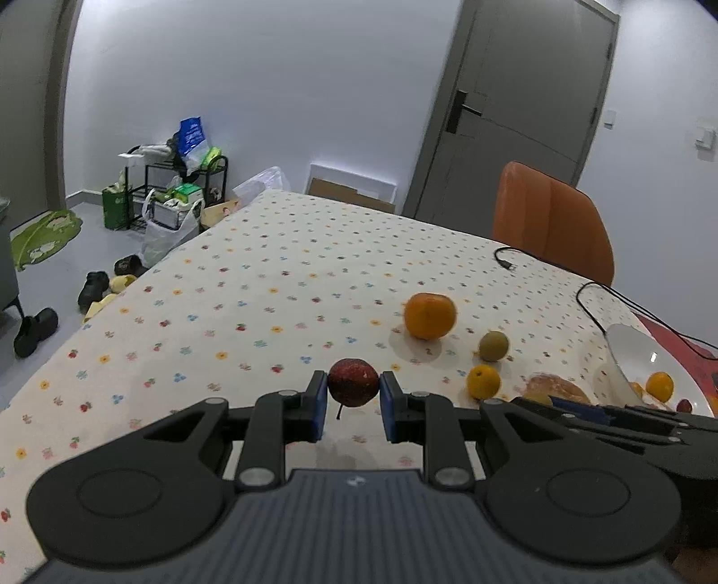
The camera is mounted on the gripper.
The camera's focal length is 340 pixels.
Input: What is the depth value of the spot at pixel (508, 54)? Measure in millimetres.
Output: Somewhere near 1205 mm.
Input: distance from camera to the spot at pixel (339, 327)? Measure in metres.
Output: Roughly 0.258 m from the viewpoint.
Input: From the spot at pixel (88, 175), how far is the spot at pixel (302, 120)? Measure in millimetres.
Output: The distance is about 1719 mm.
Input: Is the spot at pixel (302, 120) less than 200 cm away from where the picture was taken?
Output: Yes
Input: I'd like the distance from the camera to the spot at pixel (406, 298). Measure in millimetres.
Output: Its depth is about 318 mm.
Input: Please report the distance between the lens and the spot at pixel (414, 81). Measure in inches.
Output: It's roughly 54.0 in from the lens.
